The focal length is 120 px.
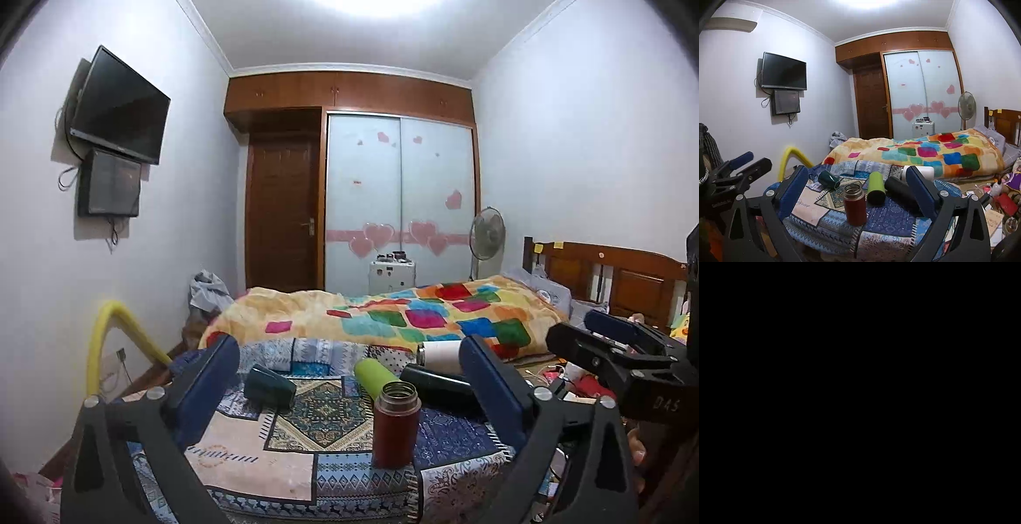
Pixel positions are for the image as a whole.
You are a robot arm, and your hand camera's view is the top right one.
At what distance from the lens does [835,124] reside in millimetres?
2383

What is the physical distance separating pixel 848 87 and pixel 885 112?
1.120 meters

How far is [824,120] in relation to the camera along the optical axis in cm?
206.6

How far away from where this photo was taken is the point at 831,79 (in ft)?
7.488

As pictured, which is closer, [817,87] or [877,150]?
[877,150]

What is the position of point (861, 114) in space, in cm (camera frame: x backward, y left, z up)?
(-314.5, -11.5, 47.0)

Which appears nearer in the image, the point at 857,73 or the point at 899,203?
the point at 899,203

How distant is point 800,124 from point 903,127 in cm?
176.7

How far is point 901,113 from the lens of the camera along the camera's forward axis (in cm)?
219.9

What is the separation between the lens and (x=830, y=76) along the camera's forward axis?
2.240 meters

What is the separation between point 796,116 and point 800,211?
138.6cm

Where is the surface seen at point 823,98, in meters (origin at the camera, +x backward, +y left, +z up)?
(-2.058, 0.576, 0.621)

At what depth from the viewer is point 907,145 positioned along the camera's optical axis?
3.268ft

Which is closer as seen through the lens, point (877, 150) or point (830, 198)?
point (830, 198)

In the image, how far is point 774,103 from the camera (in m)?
1.116

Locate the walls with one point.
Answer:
(735, 120)

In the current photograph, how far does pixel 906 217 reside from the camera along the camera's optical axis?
0.292m

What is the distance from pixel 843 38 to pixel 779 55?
172.4 cm
